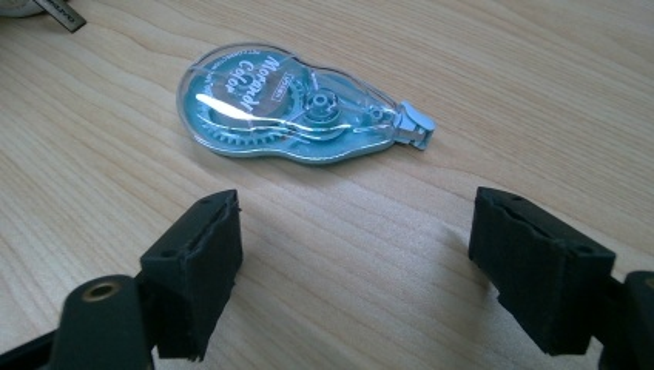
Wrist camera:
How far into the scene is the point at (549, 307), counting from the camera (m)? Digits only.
0.063
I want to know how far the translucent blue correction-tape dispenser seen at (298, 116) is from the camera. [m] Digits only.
0.117
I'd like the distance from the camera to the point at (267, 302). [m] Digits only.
0.098
